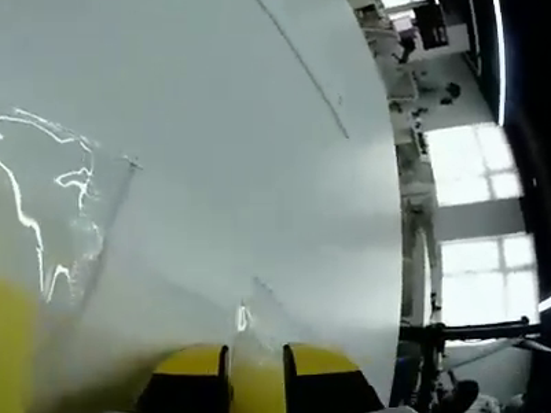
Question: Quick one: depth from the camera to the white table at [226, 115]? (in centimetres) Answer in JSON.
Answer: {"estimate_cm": 15.6}

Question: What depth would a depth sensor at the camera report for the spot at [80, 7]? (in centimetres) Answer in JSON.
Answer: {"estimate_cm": 7.8}

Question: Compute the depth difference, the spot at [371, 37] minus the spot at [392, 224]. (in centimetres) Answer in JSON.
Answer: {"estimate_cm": 218.0}

